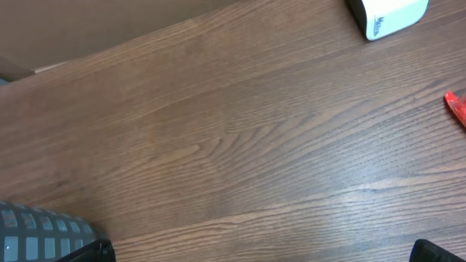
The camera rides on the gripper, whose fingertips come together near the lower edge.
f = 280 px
[INFO] approach-axis distance from the jaw tips to the white barcode scanner: 36.6 centimeters
[INFO] the white barcode scanner L/R of the jaws: right
[INFO] tool-frame up/down offset to the white barcode scanner: 7.6 centimeters up
